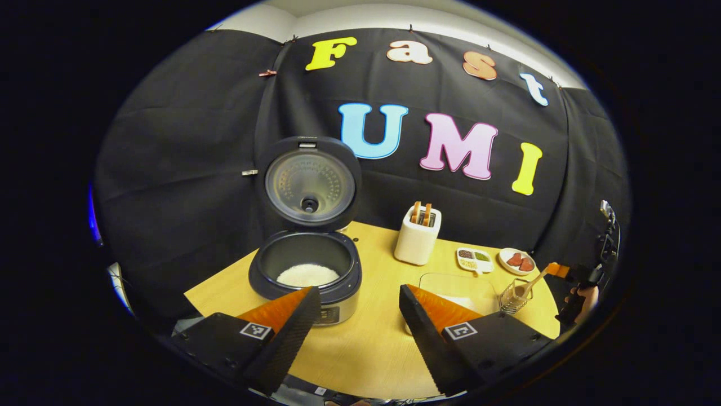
Given point (228, 149) and the rice cooker at (307, 270), return the one farther from the camera. Answer in JSON.
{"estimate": "point (228, 149)"}

How far does point (285, 223) lie from the point of view of this shot in centimetres? Answer in JSON.
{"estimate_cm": 43.6}

If you stretched a string from the rice cooker at (307, 270) straight to point (273, 196), how long would it be in centimetres? Answer in JSON.
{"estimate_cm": 23.4}

Let me know whether point (459, 296) is farther from the camera than 20 centimetres. Answer in JSON.
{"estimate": true}

Point (271, 295) and point (372, 308): distance in centimetres? Answer in JSON.
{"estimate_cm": 26.5}

Which is nearer to us in this shot, point (273, 196) or point (271, 295)? Answer in JSON.
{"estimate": "point (271, 295)"}

Tell me the distance between point (285, 223) and point (457, 175). Measure in centimetres. Answer in JSON.
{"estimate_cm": 71.8}

If you measured from the camera, would point (372, 308) or point (457, 175) be closer? Answer in JSON.
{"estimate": "point (372, 308)"}

